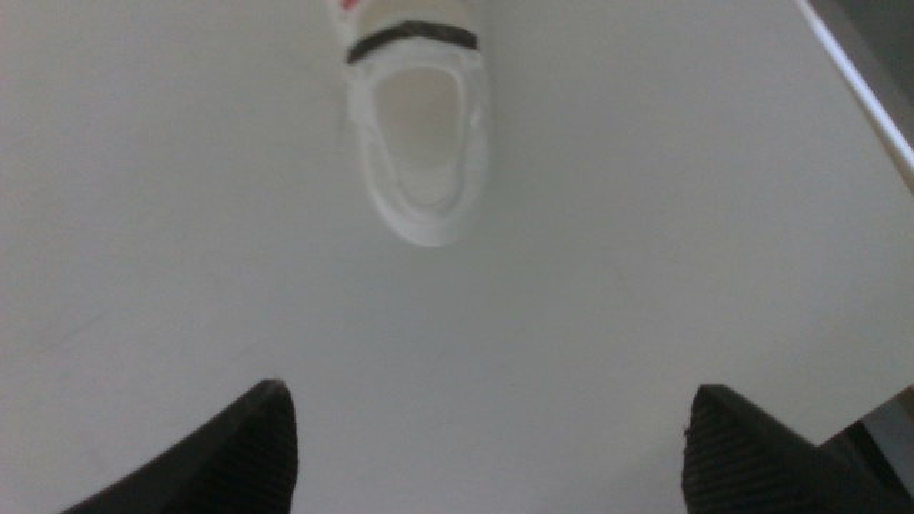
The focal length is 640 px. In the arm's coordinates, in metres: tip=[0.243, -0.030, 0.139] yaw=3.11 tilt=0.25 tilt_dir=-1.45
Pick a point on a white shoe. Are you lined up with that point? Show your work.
White shoe: pixel (410, 40)
Spot straight below the gripper: (488, 299)
Offset right in the picture: about -0.024 m
Offset up in the picture: about 0.085 m
Picture right, in the arm's axes = (cos(yaw), sin(yaw)) = (cos(3.11), sin(3.11)) = (-1.000, 0.032)
Picture up, in the arm's axes = (-sin(yaw), cos(yaw)) = (-0.032, -1.000)
Move = offset right * picture right + offset up * picture up = -0.024 * (-1.000, 0.032) + 0.085 * (-0.032, -1.000) = (0.021, -0.086) m
Target = tip + move = (0.243, -0.030) + (0.021, -0.086) = (0.264, -0.116) m
Distance to move = sqrt(0.021^2 + (-0.086)^2) = 0.089 m
Lined up (within 0.02 m)? 0.089 >= 0.02, so no
